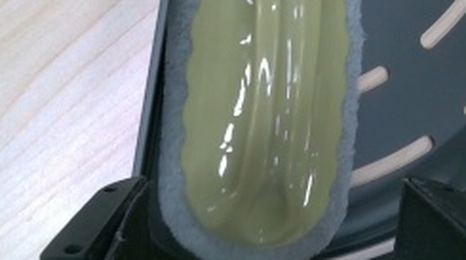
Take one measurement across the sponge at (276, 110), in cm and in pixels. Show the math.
True span: about 7.6 cm
Edges: (164, 103), (354, 115)
Span in the image = sqrt((354 - 164)^2 + (115 - 103)^2) = 190 px
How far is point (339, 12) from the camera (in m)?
0.156
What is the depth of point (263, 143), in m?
0.146
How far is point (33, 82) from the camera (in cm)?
17.9
